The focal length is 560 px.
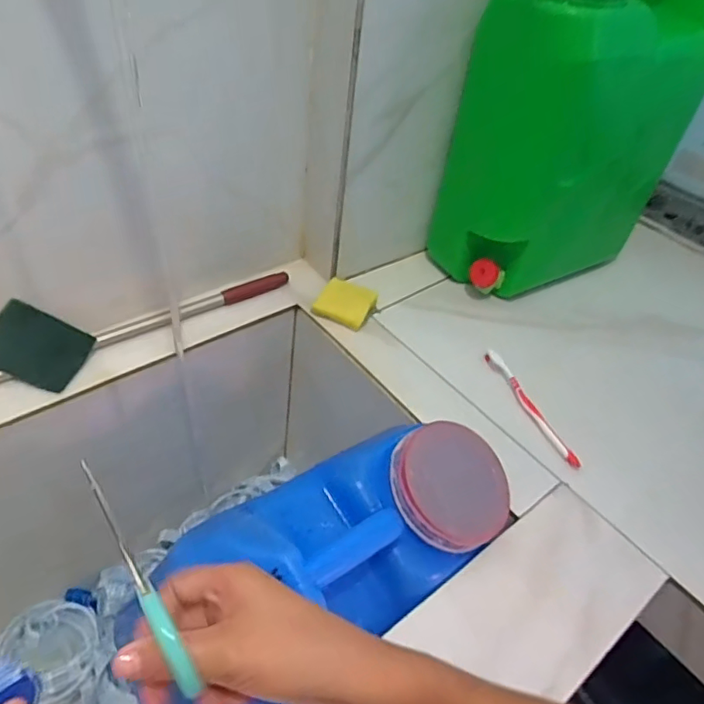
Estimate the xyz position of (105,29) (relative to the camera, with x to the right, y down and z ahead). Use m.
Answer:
(-0.232, -0.305, 0.519)

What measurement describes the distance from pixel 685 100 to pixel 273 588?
74.5cm

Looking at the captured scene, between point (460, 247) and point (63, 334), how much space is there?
52.8 centimetres

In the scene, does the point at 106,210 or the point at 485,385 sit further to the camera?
the point at 485,385

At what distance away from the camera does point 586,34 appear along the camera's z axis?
56.4 centimetres

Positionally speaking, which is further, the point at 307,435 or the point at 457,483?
the point at 307,435

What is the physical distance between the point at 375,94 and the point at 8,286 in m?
0.466

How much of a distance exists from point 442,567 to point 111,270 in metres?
0.491

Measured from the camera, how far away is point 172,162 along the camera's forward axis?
0.645 meters

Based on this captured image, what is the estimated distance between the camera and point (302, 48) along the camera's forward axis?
649 mm

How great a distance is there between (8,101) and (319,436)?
0.608 meters

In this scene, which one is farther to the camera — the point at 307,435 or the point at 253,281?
the point at 307,435

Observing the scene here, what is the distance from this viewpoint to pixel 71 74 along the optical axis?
1.685ft

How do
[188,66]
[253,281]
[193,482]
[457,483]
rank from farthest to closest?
1. [193,482]
2. [253,281]
3. [188,66]
4. [457,483]

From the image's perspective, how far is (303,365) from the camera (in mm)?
849

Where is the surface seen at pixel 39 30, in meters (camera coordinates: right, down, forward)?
(-0.271, -0.279, 0.477)

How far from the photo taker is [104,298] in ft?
2.198

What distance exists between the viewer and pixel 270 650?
0.895 feet

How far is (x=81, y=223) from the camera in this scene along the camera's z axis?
23.97 inches

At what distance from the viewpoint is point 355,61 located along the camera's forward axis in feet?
1.978

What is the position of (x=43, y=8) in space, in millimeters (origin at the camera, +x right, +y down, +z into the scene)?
(-263, -294, 469)

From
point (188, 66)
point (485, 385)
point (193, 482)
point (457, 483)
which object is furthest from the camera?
point (193, 482)

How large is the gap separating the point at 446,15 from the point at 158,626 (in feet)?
2.131
